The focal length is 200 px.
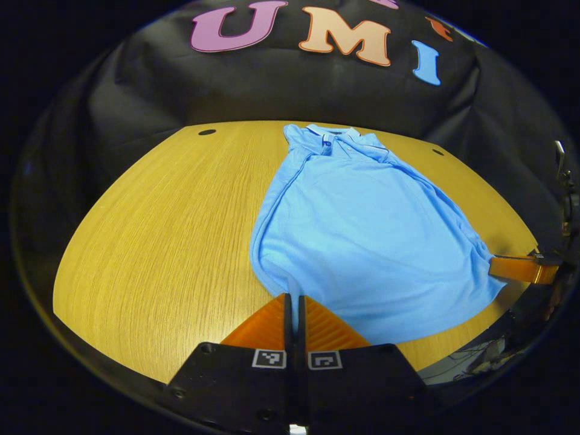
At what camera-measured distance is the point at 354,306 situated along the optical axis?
15.1cm

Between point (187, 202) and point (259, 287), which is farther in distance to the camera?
point (187, 202)

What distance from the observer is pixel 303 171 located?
315mm

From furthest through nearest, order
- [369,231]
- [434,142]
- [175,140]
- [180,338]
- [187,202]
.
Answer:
[434,142]
[175,140]
[187,202]
[369,231]
[180,338]

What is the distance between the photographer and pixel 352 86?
0.48 metres

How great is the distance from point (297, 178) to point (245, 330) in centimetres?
25.4

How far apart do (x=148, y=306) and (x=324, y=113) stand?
0.72 meters

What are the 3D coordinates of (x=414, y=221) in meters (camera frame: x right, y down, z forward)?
(0.180, 0.006, 0.239)

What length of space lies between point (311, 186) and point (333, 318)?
8.59 inches

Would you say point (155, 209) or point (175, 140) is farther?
point (175, 140)

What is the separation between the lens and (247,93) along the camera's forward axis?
48.8 cm

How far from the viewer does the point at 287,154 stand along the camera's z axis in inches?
14.68

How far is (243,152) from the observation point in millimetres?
374

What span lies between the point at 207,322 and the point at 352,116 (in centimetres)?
74.4

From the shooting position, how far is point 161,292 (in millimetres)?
148

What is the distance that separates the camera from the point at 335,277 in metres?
0.17

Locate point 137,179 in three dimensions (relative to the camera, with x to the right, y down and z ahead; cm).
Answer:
(-31.2, -9.0, 29.6)
